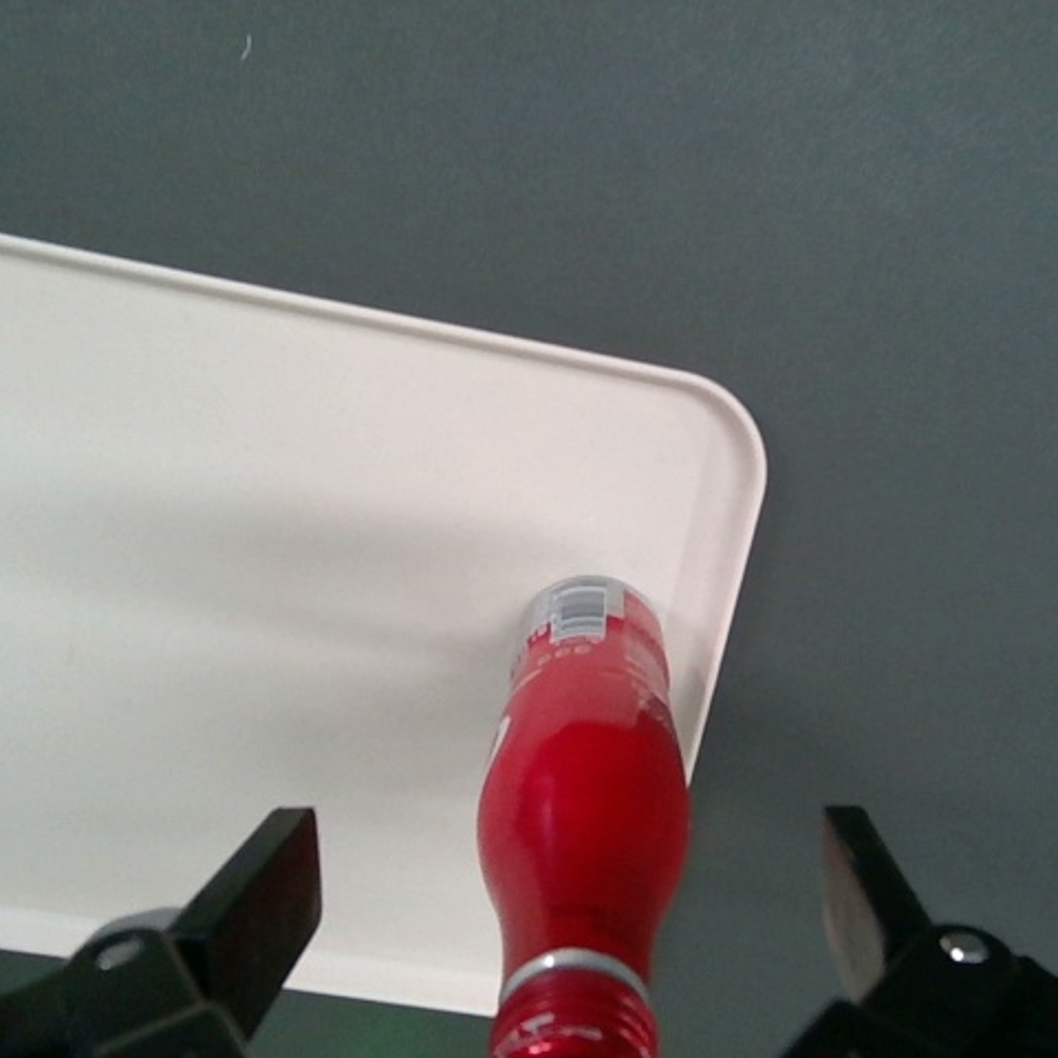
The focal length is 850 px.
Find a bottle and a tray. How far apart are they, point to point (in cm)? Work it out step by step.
Bottle: at (583, 821), depth ≈ 15.7 cm
Tray: at (234, 534), depth ≈ 26.2 cm
Difference across the image ≈ 12.4 cm
Depth difference = 26.2 - 15.7 = 10.5 cm
Total distance = sqrt(difference across the image^2 + depth difference^2) = sqrt(12.4^2 + 10.5^2) = 16.2 cm
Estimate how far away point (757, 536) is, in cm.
26.8
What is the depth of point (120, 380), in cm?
24.8
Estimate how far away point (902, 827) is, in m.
0.30
